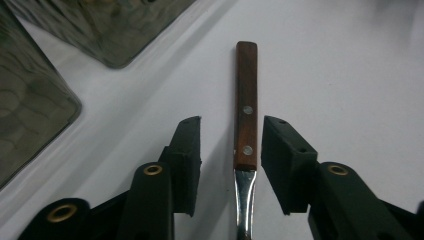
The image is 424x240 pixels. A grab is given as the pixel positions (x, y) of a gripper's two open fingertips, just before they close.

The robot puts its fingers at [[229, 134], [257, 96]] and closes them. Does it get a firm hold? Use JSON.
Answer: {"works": false, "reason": "too_narrow"}

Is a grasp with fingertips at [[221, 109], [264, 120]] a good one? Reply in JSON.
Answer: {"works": true}

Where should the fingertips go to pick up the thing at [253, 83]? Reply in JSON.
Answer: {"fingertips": [[216, 113], [271, 119]]}

